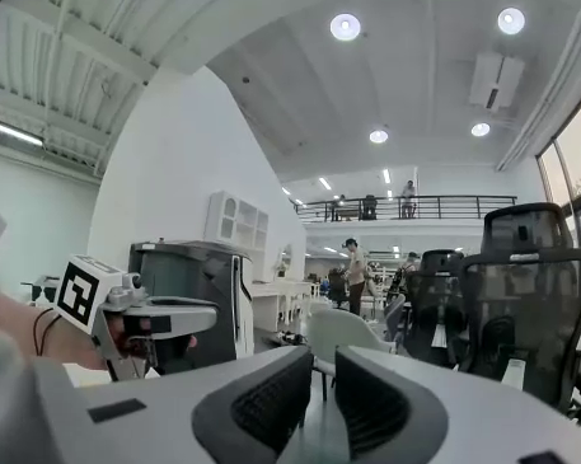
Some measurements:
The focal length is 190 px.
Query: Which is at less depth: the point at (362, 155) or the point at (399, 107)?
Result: point at (399, 107)
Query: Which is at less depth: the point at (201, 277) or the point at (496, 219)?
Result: point at (496, 219)
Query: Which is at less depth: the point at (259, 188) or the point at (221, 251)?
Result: point at (221, 251)
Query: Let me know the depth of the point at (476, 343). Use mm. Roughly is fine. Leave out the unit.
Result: 472
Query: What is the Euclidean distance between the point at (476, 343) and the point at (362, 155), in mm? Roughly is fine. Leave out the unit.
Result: 6481
